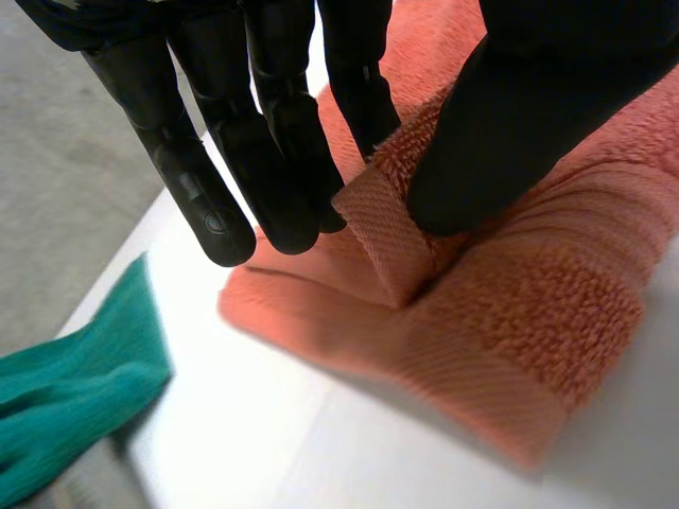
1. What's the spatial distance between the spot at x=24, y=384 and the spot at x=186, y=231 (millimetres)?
193mm
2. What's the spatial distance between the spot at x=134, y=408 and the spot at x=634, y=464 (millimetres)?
229mm
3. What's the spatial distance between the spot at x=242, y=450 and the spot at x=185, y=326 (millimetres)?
129mm
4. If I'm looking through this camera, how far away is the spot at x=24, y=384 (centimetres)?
36.5cm
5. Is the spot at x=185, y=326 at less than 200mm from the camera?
nope
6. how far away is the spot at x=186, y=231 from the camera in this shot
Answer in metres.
0.397m
